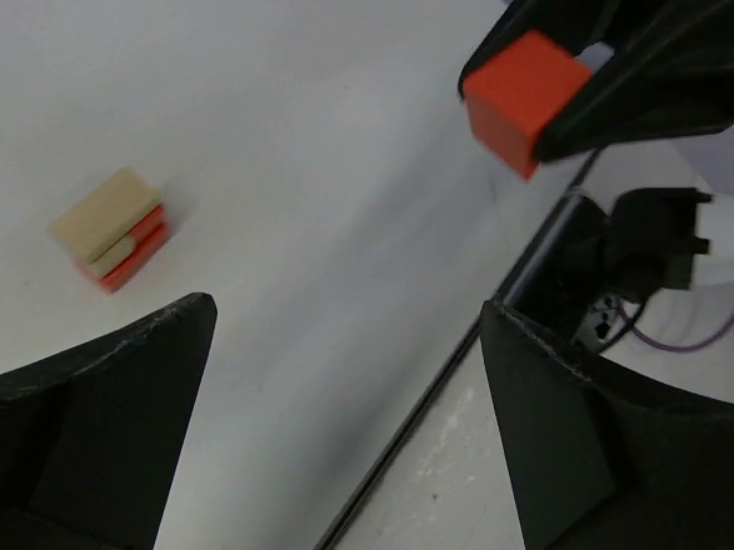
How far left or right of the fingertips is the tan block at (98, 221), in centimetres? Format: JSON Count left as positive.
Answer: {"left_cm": 15.6}
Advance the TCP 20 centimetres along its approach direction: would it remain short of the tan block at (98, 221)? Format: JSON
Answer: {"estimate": false}
